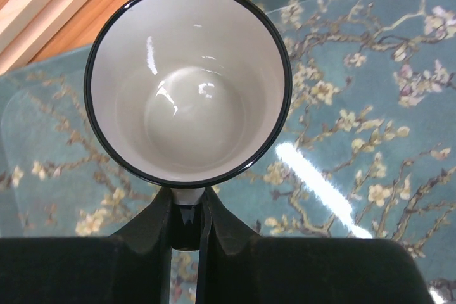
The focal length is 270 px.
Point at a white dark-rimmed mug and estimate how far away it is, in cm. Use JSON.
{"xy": [188, 73], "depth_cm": 14.5}
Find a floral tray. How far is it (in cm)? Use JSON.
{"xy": [350, 178], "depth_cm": 19.7}
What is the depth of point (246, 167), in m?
0.104
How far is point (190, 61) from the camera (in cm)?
14.2
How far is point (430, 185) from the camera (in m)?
0.191
